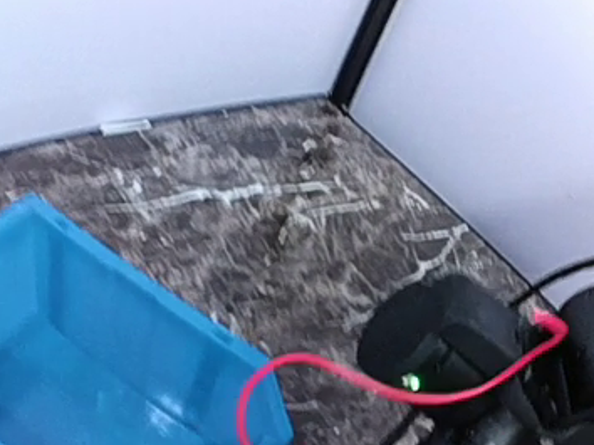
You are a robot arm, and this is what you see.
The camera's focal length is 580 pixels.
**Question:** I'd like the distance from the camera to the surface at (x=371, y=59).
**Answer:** 0.886m from the camera.

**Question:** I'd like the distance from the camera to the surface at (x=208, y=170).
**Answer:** 0.641m from the camera.

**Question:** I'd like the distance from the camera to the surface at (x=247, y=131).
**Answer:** 0.723m from the camera.

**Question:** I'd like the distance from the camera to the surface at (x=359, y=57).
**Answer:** 0.871m from the camera.

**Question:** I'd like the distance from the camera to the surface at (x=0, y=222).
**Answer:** 0.347m from the camera.

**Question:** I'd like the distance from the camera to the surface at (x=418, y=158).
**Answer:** 0.862m from the camera.

